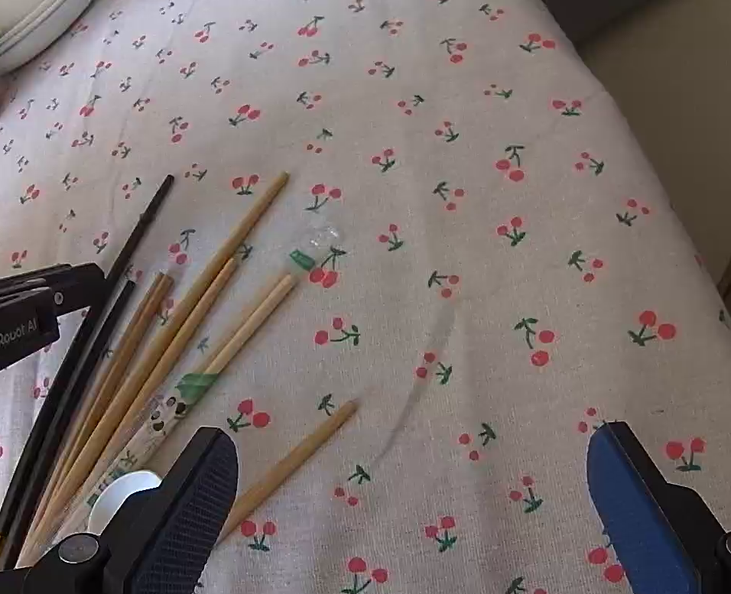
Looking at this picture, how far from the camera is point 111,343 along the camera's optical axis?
244mm

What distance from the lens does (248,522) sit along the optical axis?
7.65 inches

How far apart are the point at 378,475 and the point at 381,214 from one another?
0.105 metres

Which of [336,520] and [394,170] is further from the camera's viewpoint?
[394,170]

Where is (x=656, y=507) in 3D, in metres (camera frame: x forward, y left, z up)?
(0.081, -0.048, -0.036)

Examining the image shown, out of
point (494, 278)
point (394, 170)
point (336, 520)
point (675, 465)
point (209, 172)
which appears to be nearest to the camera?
point (675, 465)

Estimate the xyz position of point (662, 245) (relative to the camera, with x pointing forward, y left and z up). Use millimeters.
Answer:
(192, -112, 19)

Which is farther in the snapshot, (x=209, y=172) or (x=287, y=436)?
(x=209, y=172)

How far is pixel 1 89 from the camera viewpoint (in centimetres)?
36.9

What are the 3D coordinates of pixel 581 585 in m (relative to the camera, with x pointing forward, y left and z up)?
(0.153, -0.066, -0.092)

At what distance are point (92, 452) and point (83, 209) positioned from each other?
13.8 cm

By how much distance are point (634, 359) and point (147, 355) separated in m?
0.192

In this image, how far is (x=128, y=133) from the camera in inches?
11.77

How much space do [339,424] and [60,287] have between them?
0.436 ft

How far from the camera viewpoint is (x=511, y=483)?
0.574 feet

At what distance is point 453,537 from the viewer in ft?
0.569

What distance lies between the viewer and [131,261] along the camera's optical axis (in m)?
0.260

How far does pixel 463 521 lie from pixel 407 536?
20 millimetres

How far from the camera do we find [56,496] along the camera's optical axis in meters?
0.211

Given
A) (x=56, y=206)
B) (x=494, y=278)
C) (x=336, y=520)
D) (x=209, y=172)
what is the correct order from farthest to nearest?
1. (x=56, y=206)
2. (x=209, y=172)
3. (x=494, y=278)
4. (x=336, y=520)

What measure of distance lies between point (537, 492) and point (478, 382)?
0.044m

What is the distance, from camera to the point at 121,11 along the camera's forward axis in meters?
0.361

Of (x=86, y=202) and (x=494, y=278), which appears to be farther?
(x=86, y=202)
